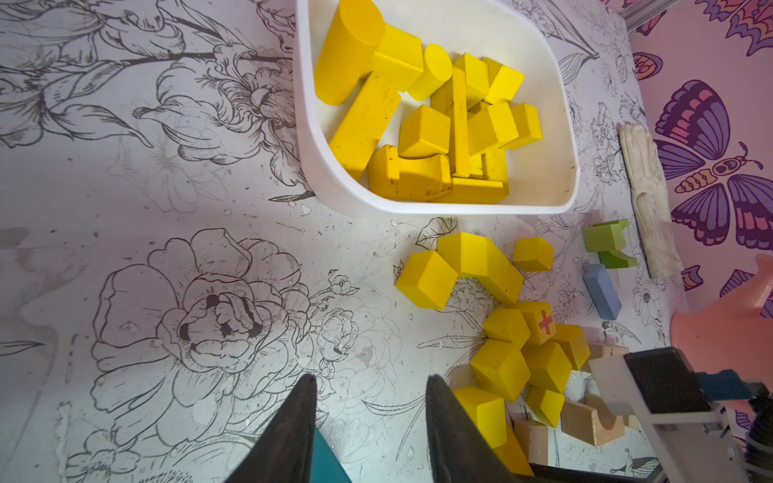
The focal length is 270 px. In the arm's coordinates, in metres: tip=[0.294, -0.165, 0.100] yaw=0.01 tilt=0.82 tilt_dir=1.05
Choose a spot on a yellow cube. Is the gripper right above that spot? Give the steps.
Yellow cube: at (425, 282)
Where the gripper would land: (305, 349)
Error right in the image ≈ 0.073 m
Error up in the image ≈ 0.040 m
Image right, in the arm's axes = (cos(yaw), sin(yaw)) = (cos(0.01), sin(0.01)) = (1.000, 0.010)
Image up, in the arm's axes = (-sin(yaw), cos(yaw)) = (-0.010, 1.000)
Move = error right × image right + error up × image up = 0.073 × (1.000, 0.010) + 0.040 × (-0.010, 1.000) = (0.073, 0.041) m
Goal = tip + move = (0.294, -0.165) + (0.073, 0.041) = (0.367, -0.124) m
Length of the move = √(0.073² + 0.041²) = 0.084 m
Lined up (within 0.02 m)? 0.084 ≥ 0.02, so no
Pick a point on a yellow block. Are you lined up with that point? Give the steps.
Yellow block: at (355, 34)
Where the gripper would land: (305, 349)
Error right in the image ≈ 0.002 m
Error up in the image ≈ 0.164 m
Image right, in the arm's axes = (cos(yaw), sin(yaw)) = (cos(0.01), sin(0.01)) = (1.000, 0.010)
Image up, in the arm's axes = (-sin(yaw), cos(yaw)) = (-0.010, 1.000)
Move = error right × image right + error up × image up = 0.002 × (1.000, 0.010) + 0.164 × (-0.010, 1.000) = (0.000, 0.164) m
Goal = tip + move = (0.294, -0.165) + (0.000, 0.164) = (0.294, -0.001) m
Length of the move = √(0.000² + 0.164²) = 0.164 m
Lined up (within 0.02 m)? 0.164 ≥ 0.02, so no
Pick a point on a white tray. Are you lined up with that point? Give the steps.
White tray: at (479, 27)
Where the gripper would land: (305, 349)
Error right in the image ≈ 0.117 m
Error up in the image ≈ 0.237 m
Image right, in the arm's axes = (cos(yaw), sin(yaw)) = (cos(0.01), sin(0.01)) = (1.000, 0.010)
Image up, in the arm's axes = (-sin(yaw), cos(yaw)) = (-0.010, 1.000)
Move = error right × image right + error up × image up = 0.117 × (1.000, 0.010) + 0.237 × (-0.010, 1.000) = (0.115, 0.238) m
Goal = tip + move = (0.294, -0.165) + (0.115, 0.238) = (0.409, 0.073) m
Length of the move = √(0.115² + 0.238²) = 0.264 m
Lined up (within 0.02 m)? 0.264 ≥ 0.02, so no
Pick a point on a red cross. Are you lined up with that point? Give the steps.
Red cross: at (546, 323)
Where the gripper would land: (305, 349)
Error right in the image ≈ 0.209 m
Error up in the image ≈ 0.010 m
Image right, in the arm's axes = (cos(yaw), sin(yaw)) = (cos(0.01), sin(0.01)) = (1.000, 0.010)
Image up, in the arm's axes = (-sin(yaw), cos(yaw)) = (-0.010, 1.000)
Move = error right × image right + error up × image up = 0.209 × (1.000, 0.010) + 0.010 × (-0.010, 1.000) = (0.209, 0.012) m
Goal = tip + move = (0.294, -0.165) + (0.209, 0.012) = (0.503, -0.153) m
Length of the move = √(0.209² + 0.012²) = 0.209 m
Lined up (within 0.02 m)? 0.209 ≥ 0.02, so no
